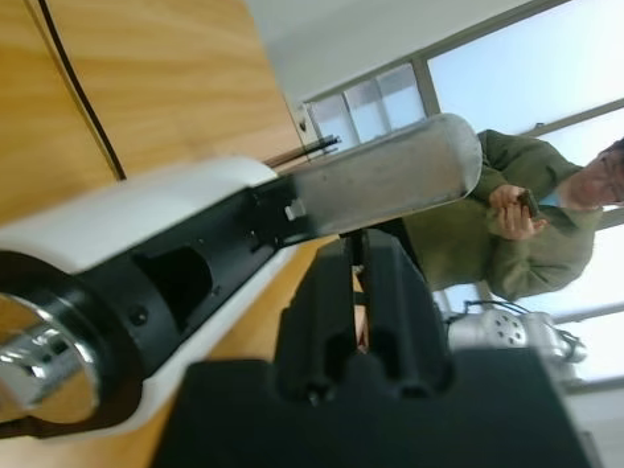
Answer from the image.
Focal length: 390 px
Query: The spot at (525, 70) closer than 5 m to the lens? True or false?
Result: true
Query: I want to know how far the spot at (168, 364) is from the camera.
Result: 0.2 m or so.
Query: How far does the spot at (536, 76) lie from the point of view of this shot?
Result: It's roughly 2.1 m from the lens.
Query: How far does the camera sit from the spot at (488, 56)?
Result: That's 2.2 m.
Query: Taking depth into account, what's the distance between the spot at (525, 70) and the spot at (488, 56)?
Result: The distance is about 0.2 m.
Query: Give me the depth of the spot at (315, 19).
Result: The depth is 2.3 m.
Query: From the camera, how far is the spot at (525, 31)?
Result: The spot at (525, 31) sits about 2.1 m away.
